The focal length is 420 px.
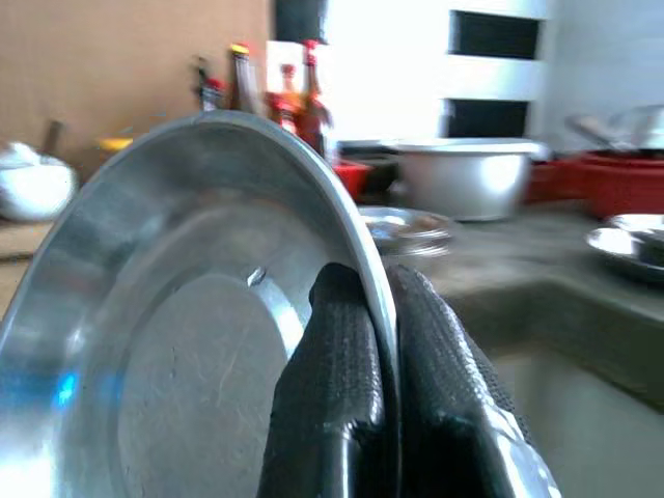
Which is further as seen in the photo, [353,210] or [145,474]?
[145,474]

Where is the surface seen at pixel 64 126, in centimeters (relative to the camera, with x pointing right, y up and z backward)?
(-44.3, 19.3, -69.2)

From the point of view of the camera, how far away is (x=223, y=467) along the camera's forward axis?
125 millimetres

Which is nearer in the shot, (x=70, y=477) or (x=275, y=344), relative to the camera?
(x=275, y=344)

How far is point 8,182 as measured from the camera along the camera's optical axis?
58.3 cm

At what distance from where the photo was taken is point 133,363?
164 mm

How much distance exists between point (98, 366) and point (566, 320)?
39.1 cm

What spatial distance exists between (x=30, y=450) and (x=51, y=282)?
0.199 feet

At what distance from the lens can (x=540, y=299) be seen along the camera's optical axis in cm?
37.7

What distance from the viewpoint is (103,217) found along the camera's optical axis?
0.158 m

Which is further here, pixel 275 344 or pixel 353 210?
pixel 275 344

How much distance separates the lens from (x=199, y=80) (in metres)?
0.613

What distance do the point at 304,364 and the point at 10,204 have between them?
2.319 ft

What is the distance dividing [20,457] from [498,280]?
34.1 centimetres

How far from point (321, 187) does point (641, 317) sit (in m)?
0.371

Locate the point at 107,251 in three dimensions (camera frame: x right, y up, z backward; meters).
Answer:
(-0.090, -0.003, -0.167)

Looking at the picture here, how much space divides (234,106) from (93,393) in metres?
0.555

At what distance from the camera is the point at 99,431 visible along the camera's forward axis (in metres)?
0.159

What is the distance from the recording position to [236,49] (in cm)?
63.5

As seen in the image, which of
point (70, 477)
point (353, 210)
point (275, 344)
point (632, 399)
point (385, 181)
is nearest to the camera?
point (353, 210)

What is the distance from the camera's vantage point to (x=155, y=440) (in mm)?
145

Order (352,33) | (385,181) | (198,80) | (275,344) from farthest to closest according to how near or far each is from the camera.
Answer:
(352,33), (385,181), (198,80), (275,344)

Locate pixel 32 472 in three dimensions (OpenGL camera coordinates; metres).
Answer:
(-0.107, -0.082, -0.151)
